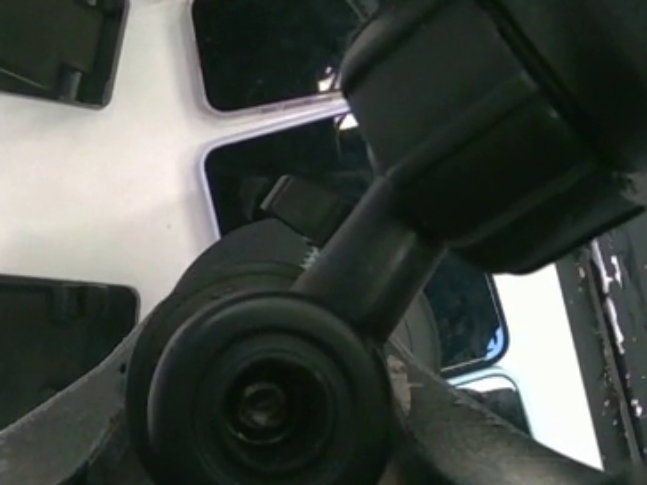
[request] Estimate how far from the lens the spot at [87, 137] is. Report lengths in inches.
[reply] 16.7 inches
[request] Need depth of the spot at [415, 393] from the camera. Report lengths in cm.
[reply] 9.8 centimetres
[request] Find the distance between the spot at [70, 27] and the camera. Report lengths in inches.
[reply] 15.4 inches
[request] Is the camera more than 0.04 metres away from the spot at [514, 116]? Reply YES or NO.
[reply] YES
